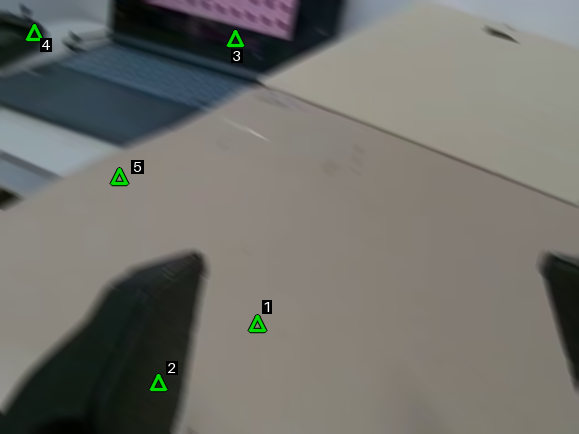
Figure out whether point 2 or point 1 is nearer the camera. point 2
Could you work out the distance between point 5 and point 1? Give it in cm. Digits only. 10
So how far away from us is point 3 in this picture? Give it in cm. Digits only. 72
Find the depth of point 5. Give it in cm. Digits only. 24
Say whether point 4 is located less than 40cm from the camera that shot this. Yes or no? No
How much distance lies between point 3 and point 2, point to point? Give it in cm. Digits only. 70
